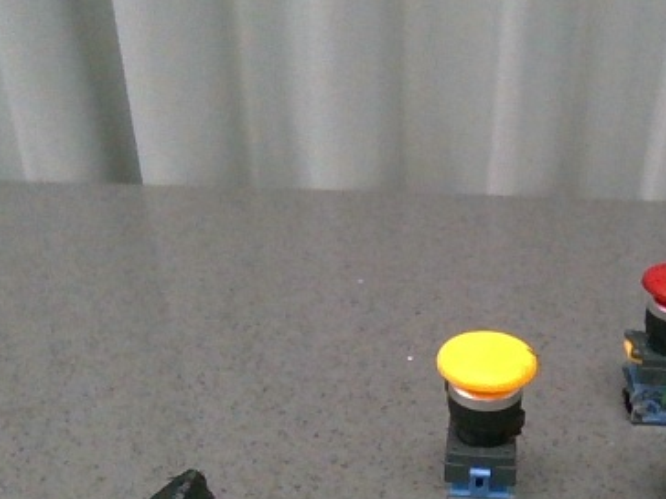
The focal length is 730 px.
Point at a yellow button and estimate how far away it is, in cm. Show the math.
Pixel: (482, 362)
Endpoints: (438, 363), (537, 363)
Size in pixels = 537 - 438 = 99 px
Real size ≈ 3.8 cm
Distance from the camera = focal length · real size / size in pixels = 730 · 3.8 / 99 = 28.0 cm
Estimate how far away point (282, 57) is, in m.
0.642
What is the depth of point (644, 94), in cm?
63.6
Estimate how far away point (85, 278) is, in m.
0.507
